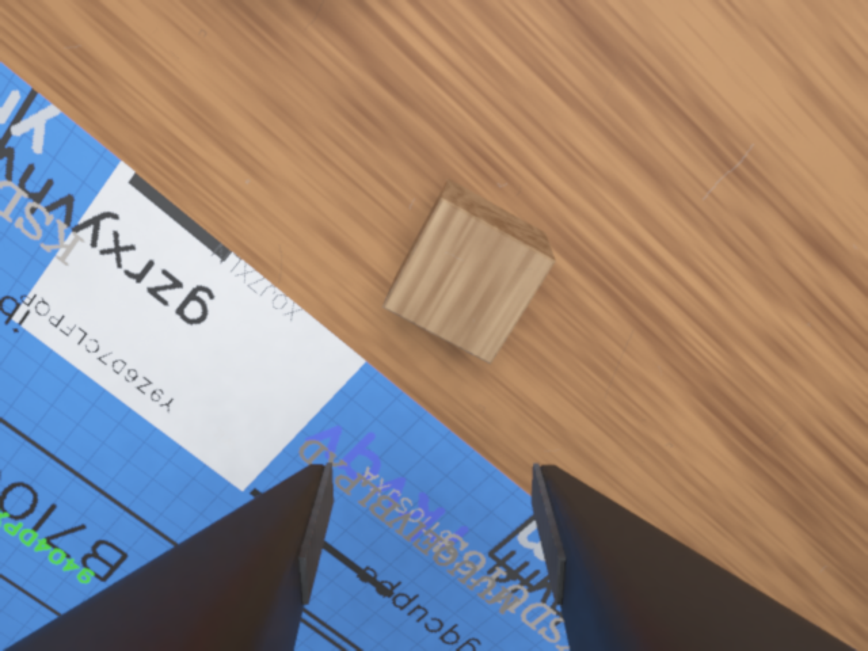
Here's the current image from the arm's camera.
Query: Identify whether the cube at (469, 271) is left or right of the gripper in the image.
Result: The cube at (469, 271)? right.
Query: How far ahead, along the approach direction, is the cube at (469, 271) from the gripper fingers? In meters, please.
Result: 0.104 meters along the approach axis.
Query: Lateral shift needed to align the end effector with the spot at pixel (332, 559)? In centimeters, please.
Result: 4.4 centimeters left, roughly.
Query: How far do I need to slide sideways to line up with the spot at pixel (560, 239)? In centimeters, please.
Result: Roughly 4.5 centimeters right.
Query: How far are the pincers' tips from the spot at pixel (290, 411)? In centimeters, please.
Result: I'd put it at 17.2 centimeters.
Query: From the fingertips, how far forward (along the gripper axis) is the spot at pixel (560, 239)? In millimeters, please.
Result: Close to 141 millimeters.
